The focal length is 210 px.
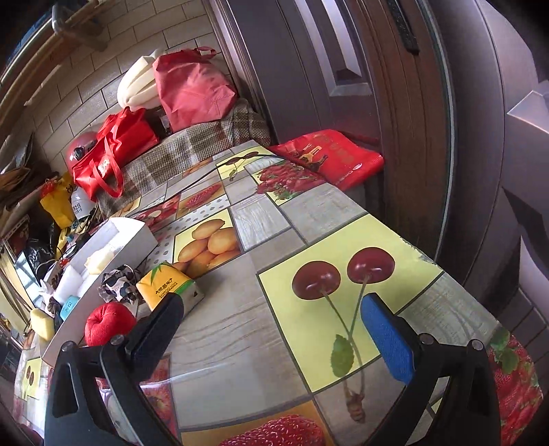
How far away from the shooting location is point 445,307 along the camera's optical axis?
9.8 cm

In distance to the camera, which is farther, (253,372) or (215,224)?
(215,224)

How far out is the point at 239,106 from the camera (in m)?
0.592

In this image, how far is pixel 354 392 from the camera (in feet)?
0.292

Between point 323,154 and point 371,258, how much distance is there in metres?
0.497

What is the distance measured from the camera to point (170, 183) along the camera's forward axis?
548mm

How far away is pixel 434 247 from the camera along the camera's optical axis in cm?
25.7

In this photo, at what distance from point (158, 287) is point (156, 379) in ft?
0.298

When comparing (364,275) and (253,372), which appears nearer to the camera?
(253,372)

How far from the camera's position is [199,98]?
0.544 meters

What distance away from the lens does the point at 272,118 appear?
649 millimetres

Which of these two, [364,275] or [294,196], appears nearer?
[364,275]

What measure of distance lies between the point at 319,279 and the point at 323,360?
0.217 ft

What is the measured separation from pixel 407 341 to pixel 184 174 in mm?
619

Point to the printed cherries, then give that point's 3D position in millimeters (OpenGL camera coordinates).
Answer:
(370,265), at (78, -25, -153)

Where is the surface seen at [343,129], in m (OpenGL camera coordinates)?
(0.222, 0.320, -0.572)

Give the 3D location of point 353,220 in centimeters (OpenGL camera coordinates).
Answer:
(8.1, 1.2, -19.7)

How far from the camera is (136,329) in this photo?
0.224 ft
